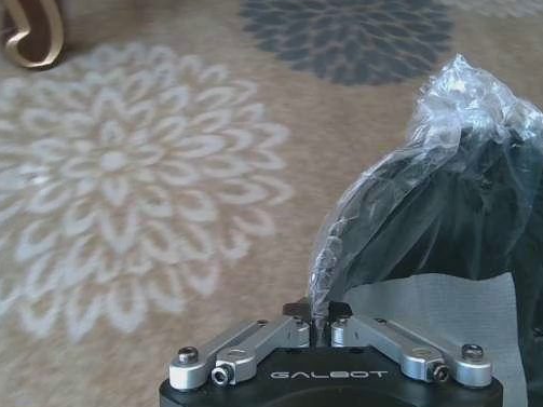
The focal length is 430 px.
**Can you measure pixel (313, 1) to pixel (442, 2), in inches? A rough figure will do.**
Approximately 10 inches.

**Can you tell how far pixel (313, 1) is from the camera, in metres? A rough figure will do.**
Approximately 0.76 metres.

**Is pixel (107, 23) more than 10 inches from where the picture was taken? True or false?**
True.

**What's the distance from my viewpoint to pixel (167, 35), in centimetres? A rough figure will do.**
Approximately 69 centimetres.

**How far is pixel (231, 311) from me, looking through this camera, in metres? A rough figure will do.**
Approximately 0.45 metres.

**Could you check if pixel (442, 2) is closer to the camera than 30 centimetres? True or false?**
False.

